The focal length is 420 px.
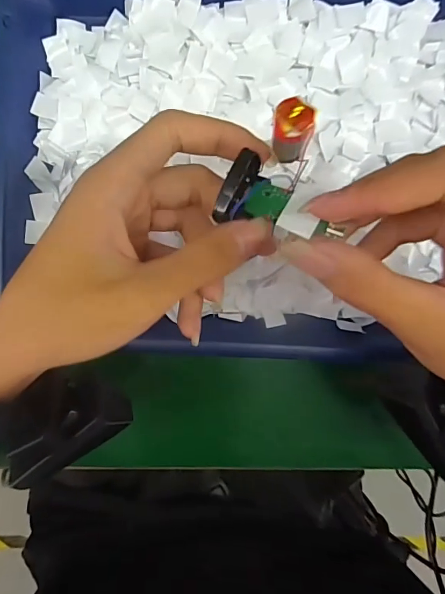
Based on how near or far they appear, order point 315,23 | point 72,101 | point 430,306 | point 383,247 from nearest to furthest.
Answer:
point 430,306 → point 383,247 → point 72,101 → point 315,23

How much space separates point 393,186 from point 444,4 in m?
0.218

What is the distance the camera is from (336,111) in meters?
0.284

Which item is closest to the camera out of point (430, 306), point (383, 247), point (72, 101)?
point (430, 306)

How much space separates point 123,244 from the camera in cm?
16.8

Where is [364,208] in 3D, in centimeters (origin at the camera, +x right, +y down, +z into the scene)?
(4.9, -3.2, 15.7)

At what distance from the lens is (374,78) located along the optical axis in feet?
0.932

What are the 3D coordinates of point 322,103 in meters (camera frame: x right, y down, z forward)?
(0.064, -0.129, 0.283)

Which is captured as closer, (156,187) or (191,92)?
(156,187)

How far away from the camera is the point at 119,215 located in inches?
6.39

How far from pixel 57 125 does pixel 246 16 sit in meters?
0.143

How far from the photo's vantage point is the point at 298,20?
27.8cm

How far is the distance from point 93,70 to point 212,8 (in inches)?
3.42

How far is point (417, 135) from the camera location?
0.292 metres

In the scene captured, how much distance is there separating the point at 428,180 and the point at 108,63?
214 mm

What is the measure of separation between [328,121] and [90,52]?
0.541 ft

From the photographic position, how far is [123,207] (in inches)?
6.42

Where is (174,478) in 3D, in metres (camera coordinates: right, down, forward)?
(-0.045, 0.156, 0.372)

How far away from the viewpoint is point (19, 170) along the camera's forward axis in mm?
247

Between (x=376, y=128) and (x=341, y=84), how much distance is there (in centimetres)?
3.7

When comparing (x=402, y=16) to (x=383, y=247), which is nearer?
(x=383, y=247)

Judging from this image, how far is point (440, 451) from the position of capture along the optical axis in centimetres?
24.0

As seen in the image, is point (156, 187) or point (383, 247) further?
point (383, 247)
